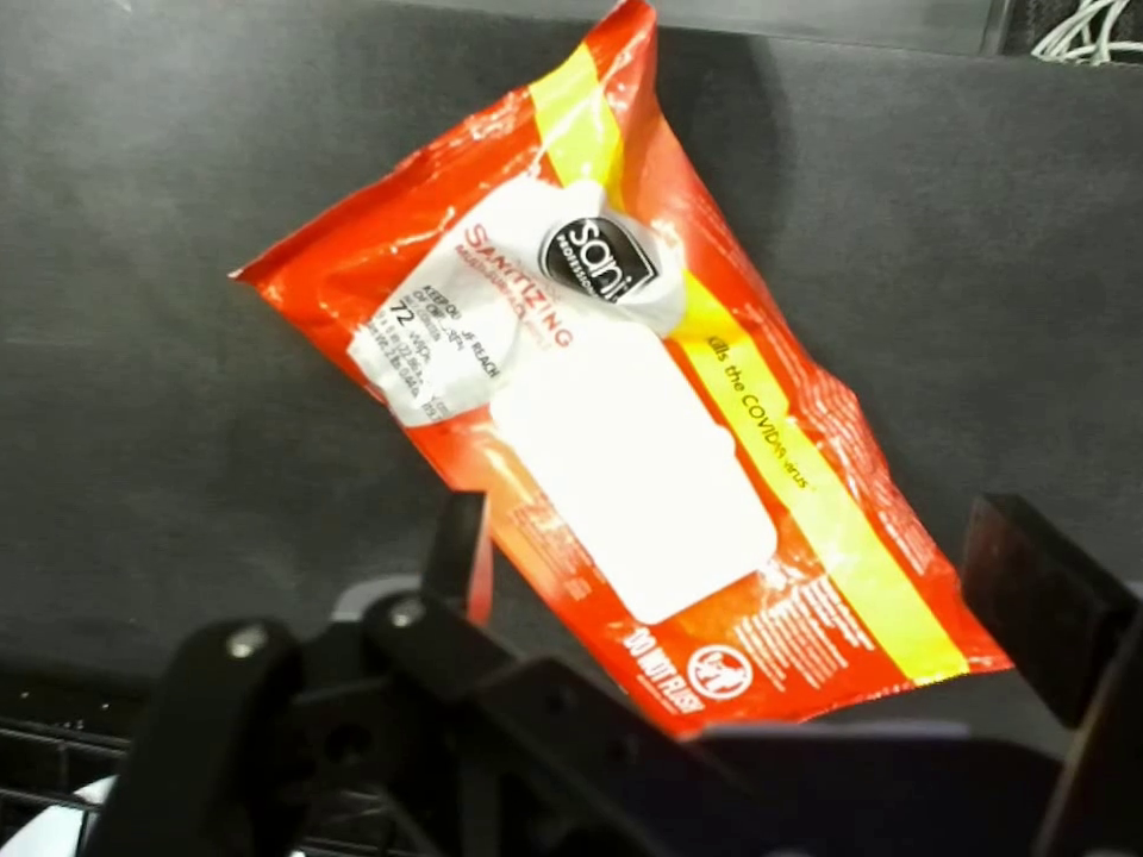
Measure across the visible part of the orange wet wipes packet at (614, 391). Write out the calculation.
True span ≈ 26.4 cm
Edges: (439, 138), (835, 709)
Span in the image = √((835 − 439)² + (709 − 138)²) = 695 px
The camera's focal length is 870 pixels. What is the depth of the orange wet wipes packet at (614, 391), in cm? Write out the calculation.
Distance from the camera = focal length × true span ÷ span in the image = 870 × 26.4 ÷ 695 = 33.0 cm
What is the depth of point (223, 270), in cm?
33.5
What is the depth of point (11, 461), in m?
0.38
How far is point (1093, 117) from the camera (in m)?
0.30
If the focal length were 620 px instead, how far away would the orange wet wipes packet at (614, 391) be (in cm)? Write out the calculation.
Distance from the camera = focal length × true span ÷ span in the image = 620 × 26.4 ÷ 695 = 23.6 cm
